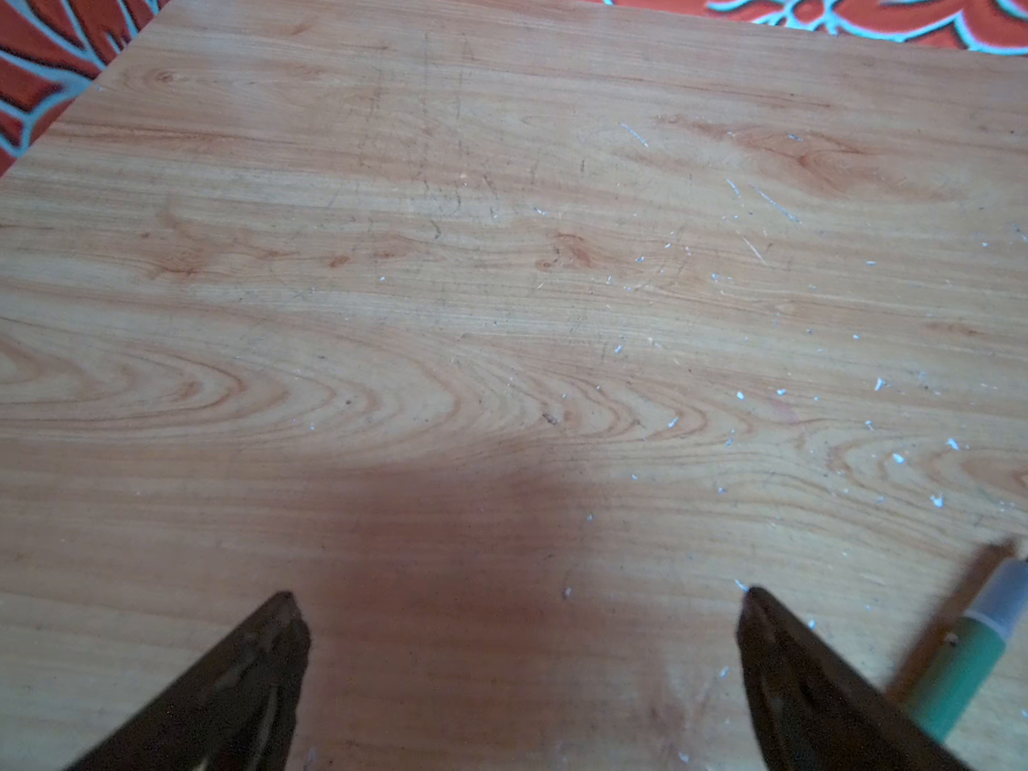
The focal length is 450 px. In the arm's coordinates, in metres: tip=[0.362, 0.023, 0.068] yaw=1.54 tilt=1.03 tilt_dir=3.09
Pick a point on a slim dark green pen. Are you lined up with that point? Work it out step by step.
Slim dark green pen: at (970, 650)
Spot straight below the gripper: (503, 631)
Offset right in the picture: about 0.147 m
Offset up in the picture: about -0.005 m
Picture right, in the arm's axes = (cos(yaw), sin(yaw)) = (cos(1.54), sin(1.54)) = (0.031, 1.000)
Picture up, in the arm's axes = (-sin(yaw), cos(yaw)) = (-1.000, 0.031)
Move = offset right * picture right + offset up * picture up = 0.147 * (0.031, 1.000) + (-0.005) * (-1.000, 0.031) = (0.010, 0.147) m
Goal = tip + move = (0.362, 0.023) + (0.010, 0.147) = (0.372, 0.170) m
Length of the move = sqrt(0.010^2 + 0.147^2) = 0.147 m
Lined up (within 0.02 m)? 0.147 >= 0.02, so no
